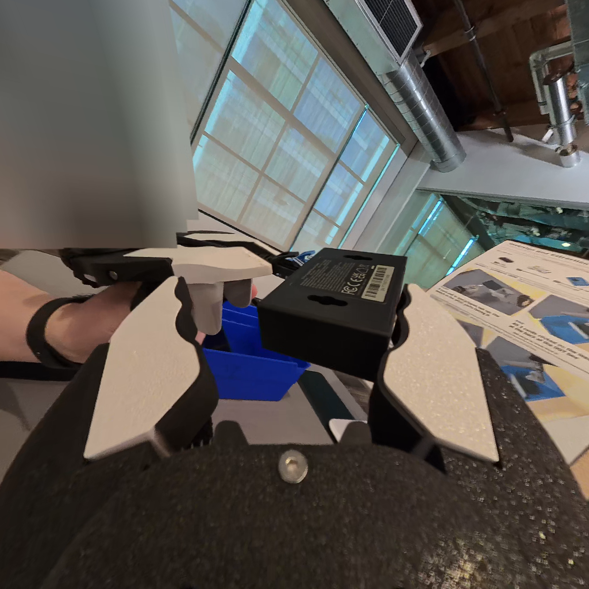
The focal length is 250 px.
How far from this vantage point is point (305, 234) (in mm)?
3412

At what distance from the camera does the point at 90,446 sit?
5.4 cm

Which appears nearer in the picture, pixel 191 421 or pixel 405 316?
pixel 191 421

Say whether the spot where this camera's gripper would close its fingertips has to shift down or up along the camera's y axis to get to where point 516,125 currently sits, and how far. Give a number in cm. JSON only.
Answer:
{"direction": "up", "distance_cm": 181.7}

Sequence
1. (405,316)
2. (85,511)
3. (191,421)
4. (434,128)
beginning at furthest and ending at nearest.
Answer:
1. (434,128)
2. (405,316)
3. (191,421)
4. (85,511)

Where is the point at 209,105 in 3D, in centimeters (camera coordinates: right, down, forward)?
(-81.6, -180.3, 235.9)

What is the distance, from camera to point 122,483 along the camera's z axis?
4.9cm

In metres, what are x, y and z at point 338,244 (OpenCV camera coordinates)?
(0.660, -0.752, 3.728)

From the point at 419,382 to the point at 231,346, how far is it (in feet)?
1.817

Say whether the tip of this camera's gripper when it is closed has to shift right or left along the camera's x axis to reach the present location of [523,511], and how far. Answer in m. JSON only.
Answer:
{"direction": "right", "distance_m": 0.044}

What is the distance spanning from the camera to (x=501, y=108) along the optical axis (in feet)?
7.566

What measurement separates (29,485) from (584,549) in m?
0.102

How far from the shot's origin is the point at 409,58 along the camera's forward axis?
214.8cm

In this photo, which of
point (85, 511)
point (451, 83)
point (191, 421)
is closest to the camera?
point (85, 511)

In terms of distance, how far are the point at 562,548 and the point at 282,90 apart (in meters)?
3.320

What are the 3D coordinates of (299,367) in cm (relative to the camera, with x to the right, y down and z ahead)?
(0.9, 14.5, 49.3)

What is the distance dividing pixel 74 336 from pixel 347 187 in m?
3.644

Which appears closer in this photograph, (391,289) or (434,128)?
(391,289)

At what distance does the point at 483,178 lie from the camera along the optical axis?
2705mm

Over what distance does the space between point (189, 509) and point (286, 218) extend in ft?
10.861

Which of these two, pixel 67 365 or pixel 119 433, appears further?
pixel 67 365

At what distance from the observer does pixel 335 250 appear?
0.506 ft

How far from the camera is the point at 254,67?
93.82 inches

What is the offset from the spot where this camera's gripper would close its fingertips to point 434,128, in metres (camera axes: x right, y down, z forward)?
(1.477, -1.742, 2.469)

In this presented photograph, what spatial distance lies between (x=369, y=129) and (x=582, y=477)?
12.286 feet

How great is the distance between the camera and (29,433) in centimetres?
25.0

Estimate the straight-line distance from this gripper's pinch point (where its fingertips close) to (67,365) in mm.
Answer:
206
